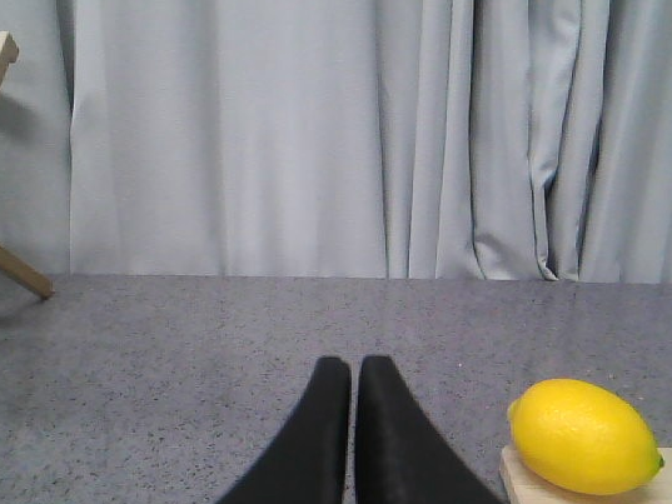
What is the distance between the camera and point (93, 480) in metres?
0.430

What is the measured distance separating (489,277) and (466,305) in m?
0.094

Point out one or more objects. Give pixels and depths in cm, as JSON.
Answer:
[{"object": "lemon", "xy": [583, 435], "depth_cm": 36.6}]

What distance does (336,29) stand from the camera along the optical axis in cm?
65.7

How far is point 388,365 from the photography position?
10.9cm

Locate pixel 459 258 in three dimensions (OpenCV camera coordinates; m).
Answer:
(0.150, 0.008, 0.741)

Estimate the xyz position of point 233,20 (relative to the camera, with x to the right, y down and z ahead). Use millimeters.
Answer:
(-111, -251, 666)

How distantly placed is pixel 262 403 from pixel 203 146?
32.3 centimetres

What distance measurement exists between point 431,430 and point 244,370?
487 mm

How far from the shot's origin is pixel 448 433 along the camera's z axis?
1.568ft

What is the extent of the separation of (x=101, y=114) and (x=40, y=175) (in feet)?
0.349

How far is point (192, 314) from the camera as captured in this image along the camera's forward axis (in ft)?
2.158

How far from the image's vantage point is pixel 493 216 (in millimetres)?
725

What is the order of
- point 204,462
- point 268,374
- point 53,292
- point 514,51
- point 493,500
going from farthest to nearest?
1. point 53,292
2. point 514,51
3. point 268,374
4. point 204,462
5. point 493,500

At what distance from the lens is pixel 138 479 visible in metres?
0.430

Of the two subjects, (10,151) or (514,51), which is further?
(10,151)

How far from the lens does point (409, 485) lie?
0.074m

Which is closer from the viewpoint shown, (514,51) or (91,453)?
(91,453)
